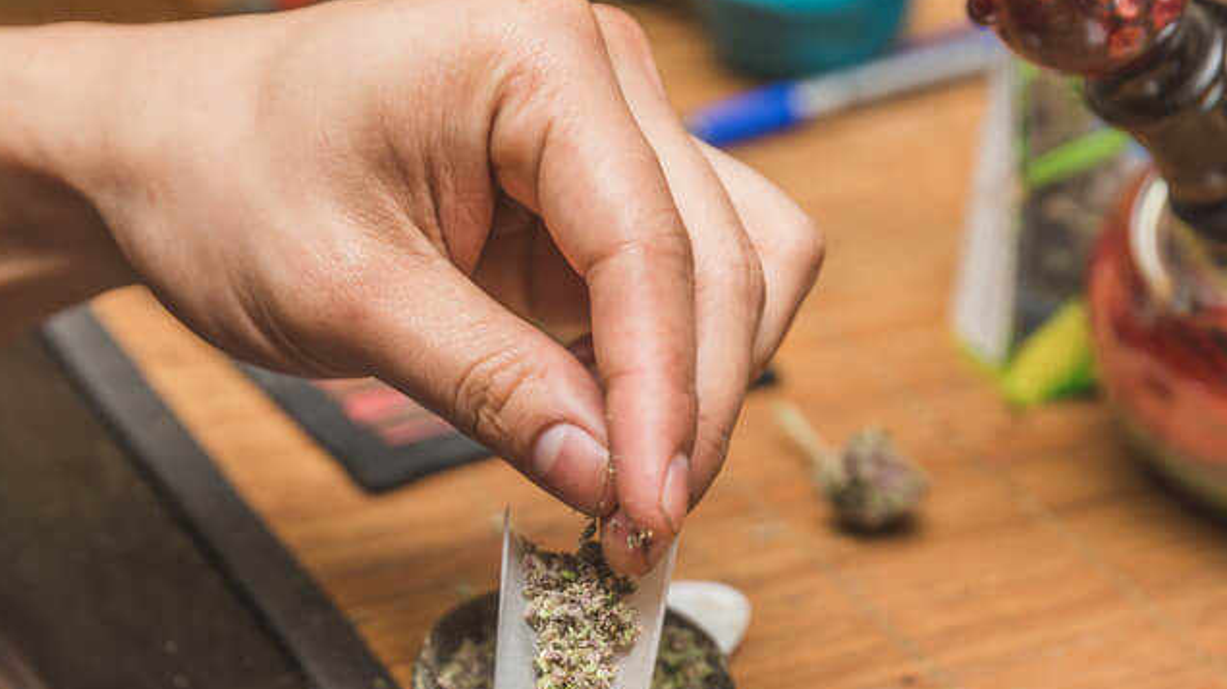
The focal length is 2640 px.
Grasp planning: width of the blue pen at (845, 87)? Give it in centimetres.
0.9cm
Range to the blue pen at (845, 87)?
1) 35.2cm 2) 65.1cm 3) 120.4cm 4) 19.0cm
2
